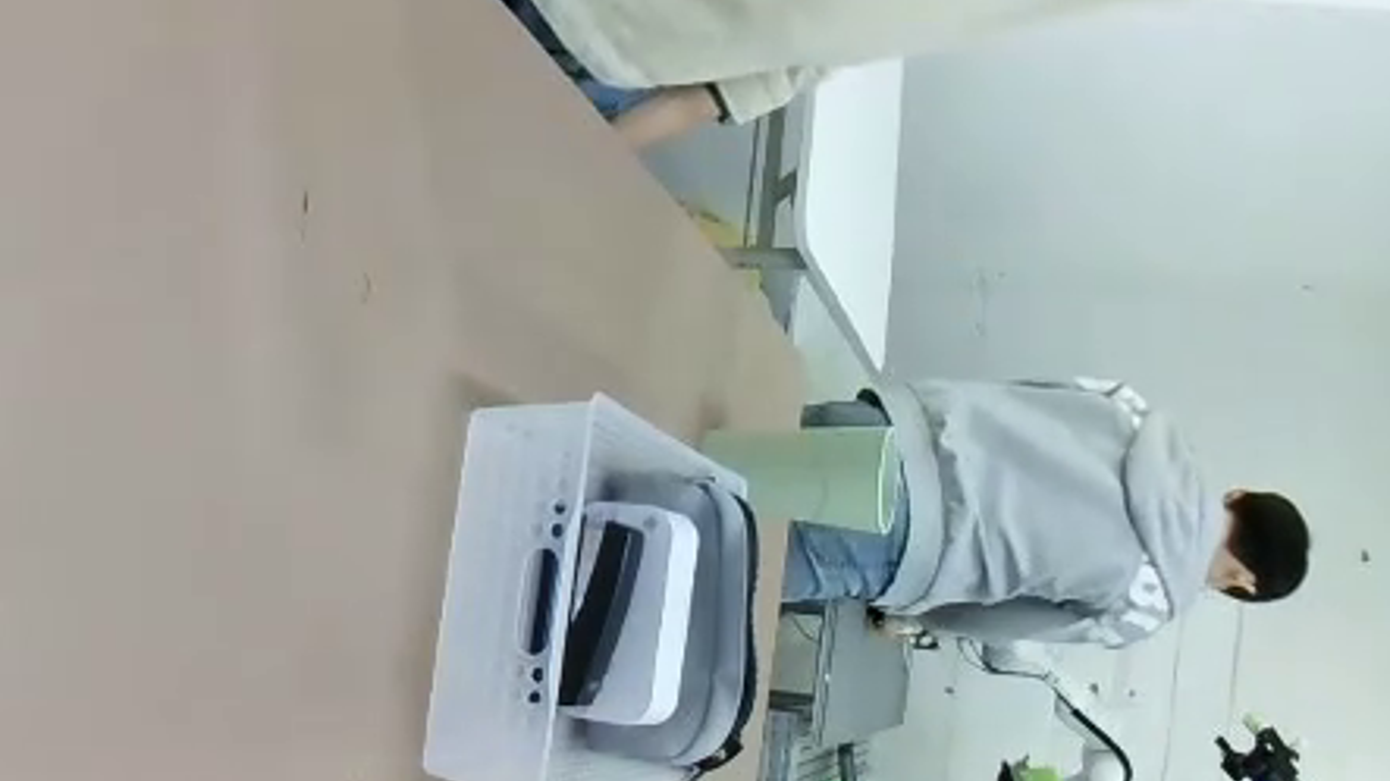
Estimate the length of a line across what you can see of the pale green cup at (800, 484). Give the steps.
True size ≈ 7.3 cm
Opposite edges: (800, 431), (800, 519)
Apparent size = 519 - 431 = 88 px
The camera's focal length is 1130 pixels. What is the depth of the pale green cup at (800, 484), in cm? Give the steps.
Distance = focal length · true size / apparent size = 1130 · 7.3 / 88 = 93.7 cm
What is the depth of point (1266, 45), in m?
2.442
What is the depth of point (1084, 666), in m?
3.389
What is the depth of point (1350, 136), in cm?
257.7
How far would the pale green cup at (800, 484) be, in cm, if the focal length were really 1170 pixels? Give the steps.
Distance = focal length · true size / apparent size = 1170 · 7.3 / 88 = 97.1 cm
